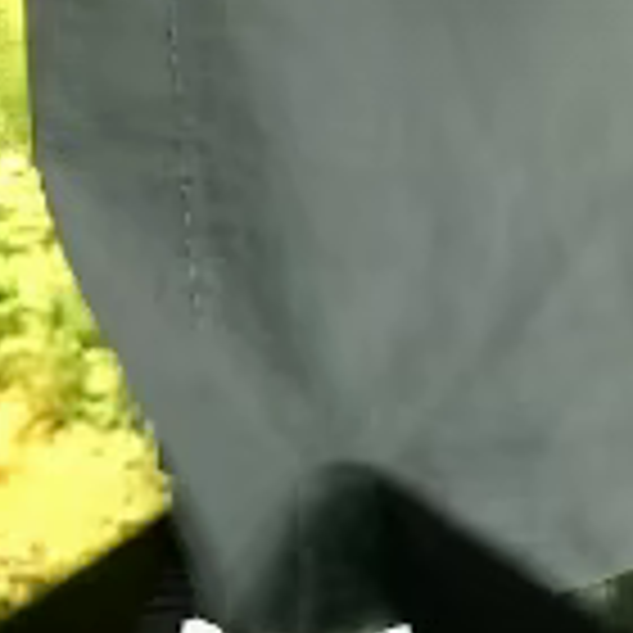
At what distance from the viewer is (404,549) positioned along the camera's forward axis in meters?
0.154

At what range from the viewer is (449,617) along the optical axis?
0.136m

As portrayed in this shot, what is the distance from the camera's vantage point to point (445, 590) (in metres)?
0.138

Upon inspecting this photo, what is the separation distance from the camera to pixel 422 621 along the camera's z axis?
14.7cm

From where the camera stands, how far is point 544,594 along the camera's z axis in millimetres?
133

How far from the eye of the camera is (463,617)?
132 mm
